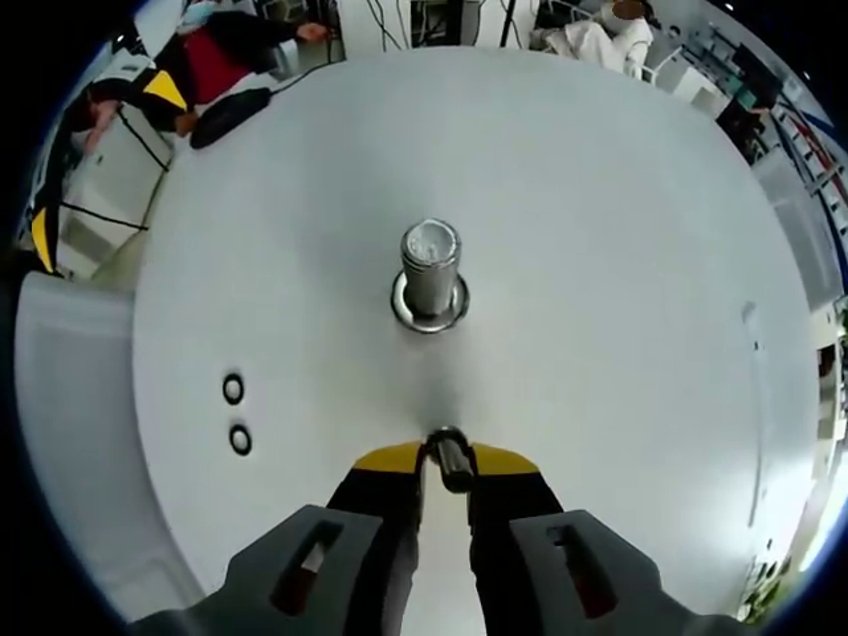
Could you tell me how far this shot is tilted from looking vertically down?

15°

